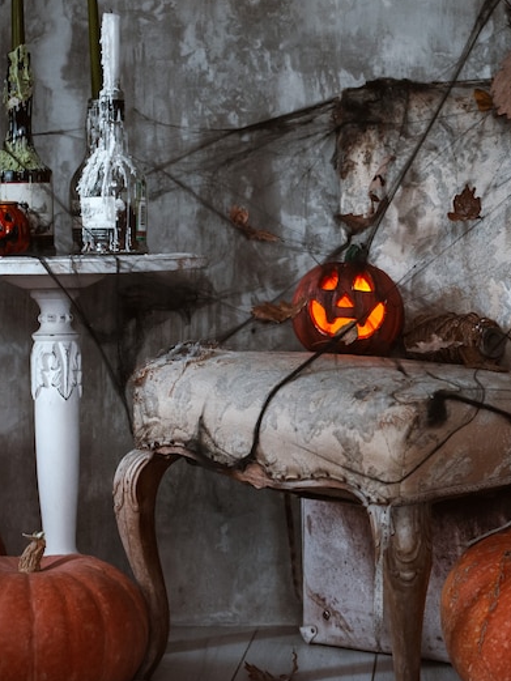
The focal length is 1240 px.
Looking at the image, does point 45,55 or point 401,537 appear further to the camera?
point 45,55

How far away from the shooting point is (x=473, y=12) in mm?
2786

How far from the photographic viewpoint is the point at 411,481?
81.3 inches

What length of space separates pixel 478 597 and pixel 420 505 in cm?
23

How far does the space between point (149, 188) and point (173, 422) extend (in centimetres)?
79

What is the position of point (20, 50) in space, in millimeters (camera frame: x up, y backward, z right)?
(624, -2667, -506)

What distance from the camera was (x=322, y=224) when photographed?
2.90m

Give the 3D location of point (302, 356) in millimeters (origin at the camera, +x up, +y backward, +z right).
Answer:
(-31, -2426, 92)

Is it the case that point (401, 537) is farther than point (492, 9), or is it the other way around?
point (492, 9)

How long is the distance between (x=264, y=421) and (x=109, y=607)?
0.45 meters

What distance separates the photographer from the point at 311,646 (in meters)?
2.73

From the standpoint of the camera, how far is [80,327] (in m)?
2.99

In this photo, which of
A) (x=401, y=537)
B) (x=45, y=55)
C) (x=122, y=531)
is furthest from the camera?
(x=45, y=55)

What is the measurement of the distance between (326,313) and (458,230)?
0.40 metres

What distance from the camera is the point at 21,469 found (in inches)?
120

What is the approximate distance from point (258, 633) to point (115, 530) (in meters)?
0.43

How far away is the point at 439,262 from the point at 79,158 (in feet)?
2.99

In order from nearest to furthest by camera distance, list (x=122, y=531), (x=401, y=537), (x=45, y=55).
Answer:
(x=401, y=537) → (x=122, y=531) → (x=45, y=55)

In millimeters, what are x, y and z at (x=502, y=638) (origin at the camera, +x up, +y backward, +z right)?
(-510, -2137, 423)

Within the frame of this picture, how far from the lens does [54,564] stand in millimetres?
2401

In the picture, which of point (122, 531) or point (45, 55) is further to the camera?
point (45, 55)

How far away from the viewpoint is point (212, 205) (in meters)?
2.94

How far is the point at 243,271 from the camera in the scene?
9.64ft
